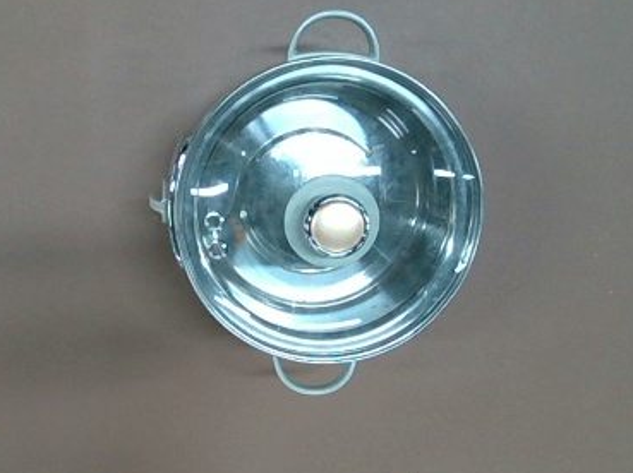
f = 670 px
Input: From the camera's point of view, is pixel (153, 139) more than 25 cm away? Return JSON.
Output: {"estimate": true}
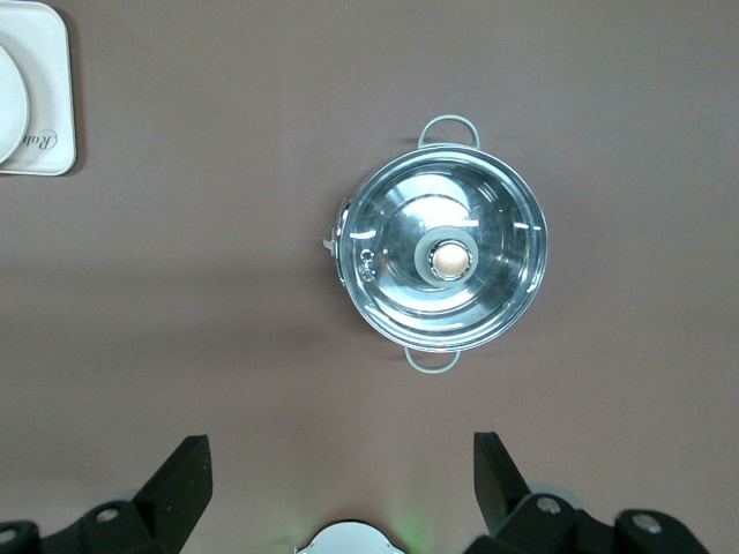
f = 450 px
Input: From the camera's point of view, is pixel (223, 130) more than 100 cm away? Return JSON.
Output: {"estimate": false}
